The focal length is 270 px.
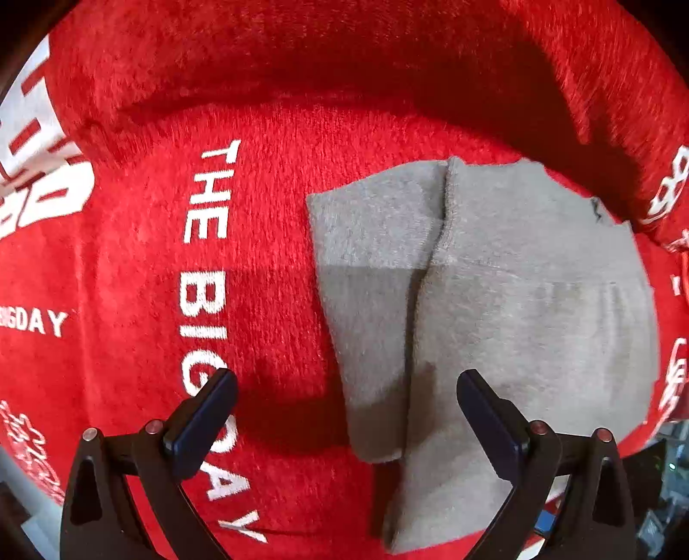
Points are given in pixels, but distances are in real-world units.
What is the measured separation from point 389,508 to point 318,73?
309mm

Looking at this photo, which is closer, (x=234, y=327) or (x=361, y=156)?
(x=234, y=327)

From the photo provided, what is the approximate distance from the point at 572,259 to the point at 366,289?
21.0 cm

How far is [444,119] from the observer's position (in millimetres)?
187

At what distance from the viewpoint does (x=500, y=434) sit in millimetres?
72

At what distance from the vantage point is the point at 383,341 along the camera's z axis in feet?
0.48

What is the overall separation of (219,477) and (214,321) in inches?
4.32

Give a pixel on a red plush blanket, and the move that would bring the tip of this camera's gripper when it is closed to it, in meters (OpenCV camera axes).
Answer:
[267, 224], offset (-0.053, -0.081, 0.040)

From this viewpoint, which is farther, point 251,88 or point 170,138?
point 170,138

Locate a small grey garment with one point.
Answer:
[495,284]

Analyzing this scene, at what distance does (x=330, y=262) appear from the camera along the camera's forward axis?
0.15 metres

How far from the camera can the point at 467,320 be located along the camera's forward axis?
0.486 feet

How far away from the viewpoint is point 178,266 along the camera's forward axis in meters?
0.16

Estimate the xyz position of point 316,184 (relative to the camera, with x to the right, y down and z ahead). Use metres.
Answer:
(-0.022, -0.078, 0.179)

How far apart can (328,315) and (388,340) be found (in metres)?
0.04

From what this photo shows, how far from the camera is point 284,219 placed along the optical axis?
17.2 centimetres

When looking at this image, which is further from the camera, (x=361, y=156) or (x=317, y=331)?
(x=361, y=156)

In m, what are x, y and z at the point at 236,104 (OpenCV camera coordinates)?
(-0.094, -0.161, 0.169)

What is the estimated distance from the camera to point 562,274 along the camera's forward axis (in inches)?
7.02
